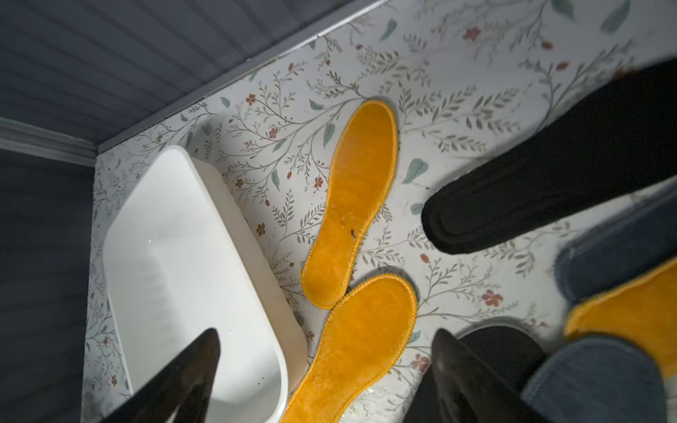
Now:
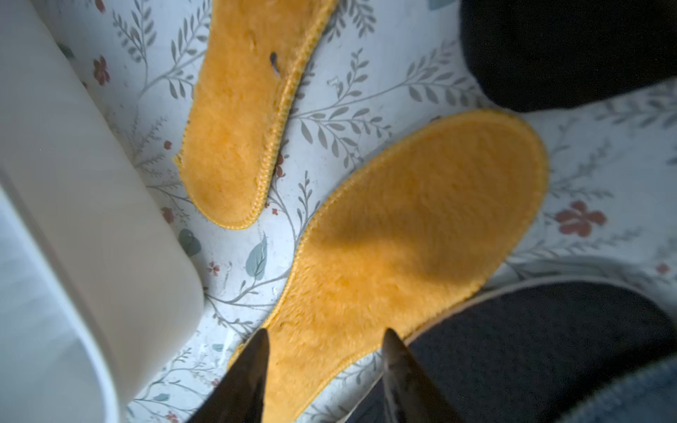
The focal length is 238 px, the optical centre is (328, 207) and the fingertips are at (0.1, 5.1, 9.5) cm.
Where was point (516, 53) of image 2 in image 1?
[445, 233]
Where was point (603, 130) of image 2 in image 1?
[488, 260]
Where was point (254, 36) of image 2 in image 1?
[344, 223]
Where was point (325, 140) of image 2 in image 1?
[374, 262]
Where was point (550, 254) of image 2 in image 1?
[485, 316]
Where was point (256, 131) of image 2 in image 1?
[343, 260]
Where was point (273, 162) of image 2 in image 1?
[350, 273]
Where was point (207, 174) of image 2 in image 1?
[315, 279]
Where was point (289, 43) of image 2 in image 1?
[359, 227]
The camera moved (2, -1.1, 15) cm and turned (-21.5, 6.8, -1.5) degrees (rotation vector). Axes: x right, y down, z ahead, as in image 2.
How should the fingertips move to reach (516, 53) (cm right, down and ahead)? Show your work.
Match in image 1: (445, 233)
Lens distortion: small
With the camera's turn undone = (445, 233) rotated by (21.5, -6.8, 1.5) degrees = (415, 146)
Shift in x = 415 - 516 = -101 px
Pixels from centre = 415 - 328 = 87 px
Depth = (focal length * move right - pixels from centre * move ahead) / shift = (238 * 2 - 87 * 15) / (-101) = (476 - 1305) / (-101) = -829 / (-101) = 8.2 cm
Right of the camera ~ 6.5 cm
Down from the camera ~ -5.0 cm
From the fingertips = (right, down, depth) - fingertips = (6.5, -5.0, 8.2) - (0.1, 5.1, 9.5) = (6.4, -10.1, -1.3) cm
Between the fingers? no
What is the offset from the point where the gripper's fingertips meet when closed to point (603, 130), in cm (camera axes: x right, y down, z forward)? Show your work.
Match in image 1: (488, 260)
Lens distortion: small
With the camera's turn undone = (488, 260) rotated by (21.5, -6.8, 1.5) degrees = (448, 172)
Shift in x = 448 - 603 = -155 px
Pixels from centre = 448 - 328 = 120 px
Depth = (focal length * move right - pixels from centre * move ahead) / shift = (238 * 2 - 120 * 15) / (-155) = (476 - 1800) / (-155) = -1324 / (-155) = 8.5 cm
Right of the camera ~ 9.9 cm
Down from the camera ~ -2.6 cm
From the fingertips = (right, down, depth) - fingertips = (9.9, -2.6, 8.5) - (0.1, 5.1, 9.5) = (9.8, -7.7, -1.0) cm
Between the fingers? no
